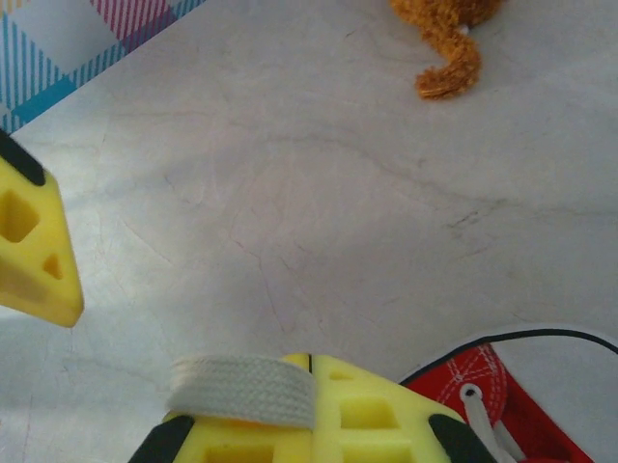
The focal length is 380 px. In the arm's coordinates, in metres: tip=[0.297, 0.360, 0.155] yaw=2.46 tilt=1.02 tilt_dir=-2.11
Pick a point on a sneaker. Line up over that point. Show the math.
Sneaker: at (533, 388)
Going straight down, the gripper lands at: (367, 423)
Offset right in the picture ~ 0.078 m
Offset up in the picture ~ 0.009 m
Picture right, in the arm's axes = (cos(yaw), sin(yaw)) = (cos(2.46), sin(2.46)) = (-0.777, 0.630)
Picture up, in the arm's axes = (-sin(yaw), cos(yaw)) = (-0.630, -0.777)
Move = offset right * picture right + offset up * picture up = 0.078 * (-0.777, 0.630) + 0.009 * (-0.630, -0.777) = (-0.066, 0.042) m
Target = tip + move = (0.297, 0.360) + (-0.066, 0.042) = (0.231, 0.402) m
Distance to move = sqrt((-0.066)**2 + 0.042**2) = 0.078 m
Lined up before the move (within 0.02 m)? 0.078 >= 0.02, so no
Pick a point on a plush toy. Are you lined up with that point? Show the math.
Plush toy: at (442, 21)
Going straight down, the gripper lands at: (367, 423)
Offset right in the picture ~ 0.092 m
Offset up in the picture ~ 0.295 m
Picture right, in the arm's axes = (cos(yaw), sin(yaw)) = (cos(2.46), sin(2.46)) = (-0.777, 0.630)
Picture up, in the arm's axes = (-sin(yaw), cos(yaw)) = (-0.630, -0.777)
Move = offset right * picture right + offset up * picture up = 0.092 * (-0.777, 0.630) + 0.295 * (-0.630, -0.777) = (-0.257, -0.171) m
Target = tip + move = (0.297, 0.360) + (-0.257, -0.171) = (0.040, 0.189) m
Distance to move = sqrt((-0.257)**2 + (-0.171)**2) = 0.309 m
Lined up (within 0.02 m)? 0.309 >= 0.02, so no
